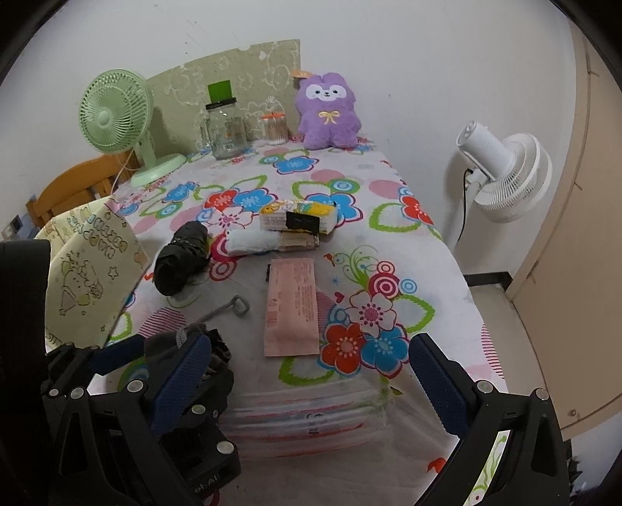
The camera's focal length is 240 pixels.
Prompt: Report the depth value at the white fan at <502, 171>.
Response: 0.426 m

Prompt: How far are the point at <165, 135> and the white fan at <502, 171> from each other?
Response: 0.950 m

Prompt: From where this photo was taken, how far away is the point at <232, 246>?
Response: 0.226 m

Prompt: Depth estimate for the point at <270, 457>, please.
Response: 0.110 m

